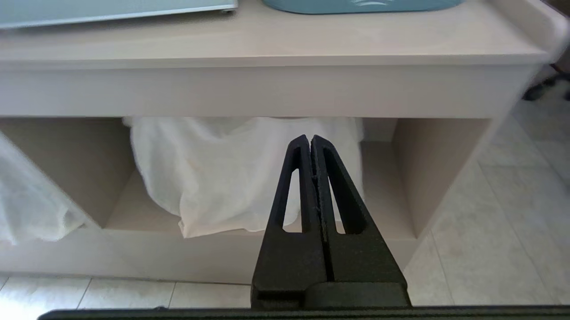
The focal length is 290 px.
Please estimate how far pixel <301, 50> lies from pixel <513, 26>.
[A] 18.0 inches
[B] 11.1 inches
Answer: B
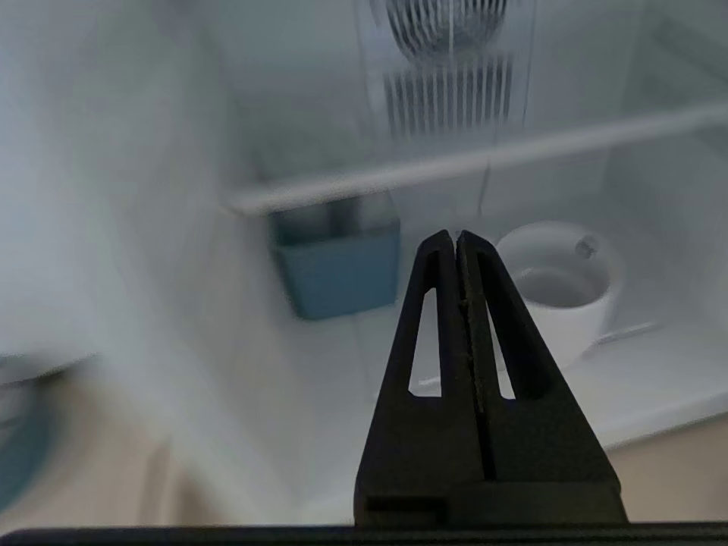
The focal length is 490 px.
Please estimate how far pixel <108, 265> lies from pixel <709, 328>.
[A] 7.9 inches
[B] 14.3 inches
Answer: B
